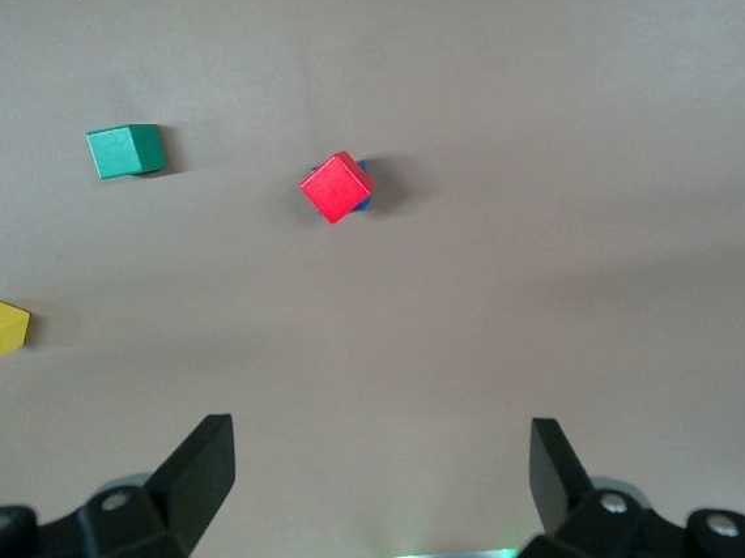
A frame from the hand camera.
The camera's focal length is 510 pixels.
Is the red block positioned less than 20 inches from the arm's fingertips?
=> yes
